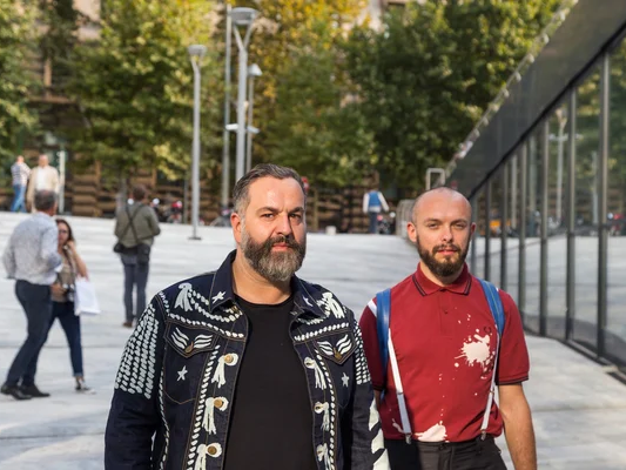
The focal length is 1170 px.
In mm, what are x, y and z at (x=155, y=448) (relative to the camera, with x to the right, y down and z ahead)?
(-402, 545, 3008)

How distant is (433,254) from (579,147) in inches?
335

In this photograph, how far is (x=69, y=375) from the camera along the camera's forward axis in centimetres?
1055

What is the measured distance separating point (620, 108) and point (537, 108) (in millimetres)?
3032

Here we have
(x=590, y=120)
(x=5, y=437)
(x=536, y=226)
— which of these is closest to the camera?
(x=5, y=437)

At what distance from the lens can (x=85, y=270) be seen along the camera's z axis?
9778mm

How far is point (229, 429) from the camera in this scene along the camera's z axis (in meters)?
2.87

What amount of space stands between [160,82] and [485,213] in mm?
31515

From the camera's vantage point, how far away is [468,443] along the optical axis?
388 centimetres

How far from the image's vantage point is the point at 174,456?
115 inches

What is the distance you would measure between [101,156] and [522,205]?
3245cm

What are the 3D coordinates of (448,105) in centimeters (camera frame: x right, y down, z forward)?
(495, -476, 4304)

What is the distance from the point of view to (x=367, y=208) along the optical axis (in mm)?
39389

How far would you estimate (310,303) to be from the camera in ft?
9.91

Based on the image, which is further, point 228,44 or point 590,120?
point 228,44

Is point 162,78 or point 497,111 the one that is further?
point 162,78

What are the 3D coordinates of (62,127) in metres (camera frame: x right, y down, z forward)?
(-10.27, -4.41, 48.33)

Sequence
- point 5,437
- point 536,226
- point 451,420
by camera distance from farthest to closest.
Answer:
1. point 536,226
2. point 5,437
3. point 451,420

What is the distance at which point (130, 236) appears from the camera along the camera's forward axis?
1357 centimetres

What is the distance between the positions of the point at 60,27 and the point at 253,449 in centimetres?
5095

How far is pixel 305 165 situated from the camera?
4794 cm

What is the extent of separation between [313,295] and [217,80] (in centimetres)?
4686
